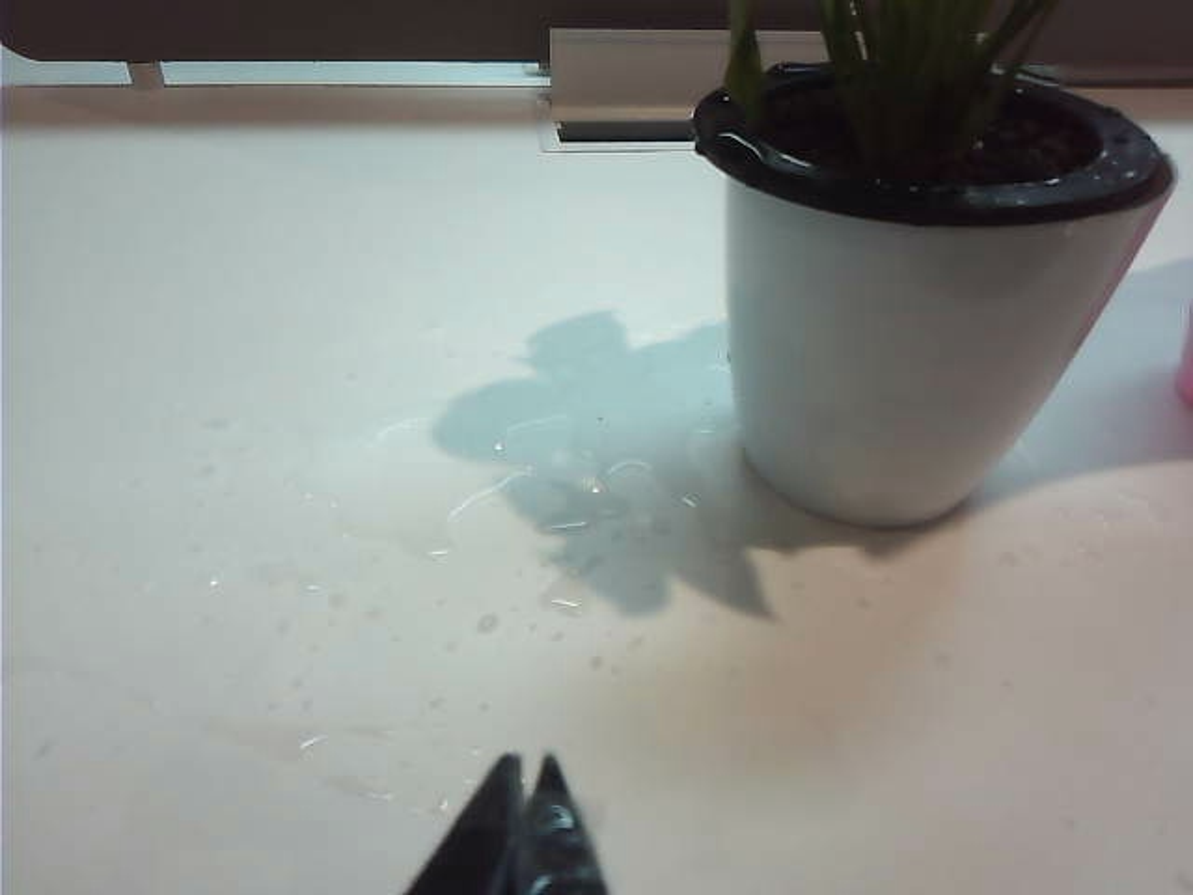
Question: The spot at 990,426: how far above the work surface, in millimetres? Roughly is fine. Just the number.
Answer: 54

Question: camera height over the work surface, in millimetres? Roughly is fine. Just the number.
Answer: 208

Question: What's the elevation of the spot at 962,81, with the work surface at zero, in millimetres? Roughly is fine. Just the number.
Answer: 147

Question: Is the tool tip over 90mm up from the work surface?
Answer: yep

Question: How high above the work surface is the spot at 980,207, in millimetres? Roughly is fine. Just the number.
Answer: 130

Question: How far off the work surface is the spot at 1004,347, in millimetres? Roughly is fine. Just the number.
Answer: 88

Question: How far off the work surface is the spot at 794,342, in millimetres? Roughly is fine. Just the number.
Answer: 77

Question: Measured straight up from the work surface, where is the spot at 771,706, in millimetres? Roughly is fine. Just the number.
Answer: 0

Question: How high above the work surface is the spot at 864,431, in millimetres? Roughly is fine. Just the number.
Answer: 51

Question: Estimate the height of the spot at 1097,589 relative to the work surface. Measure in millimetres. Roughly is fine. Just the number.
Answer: 0

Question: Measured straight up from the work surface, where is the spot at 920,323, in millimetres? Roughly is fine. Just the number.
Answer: 96

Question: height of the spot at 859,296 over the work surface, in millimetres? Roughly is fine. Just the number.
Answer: 101

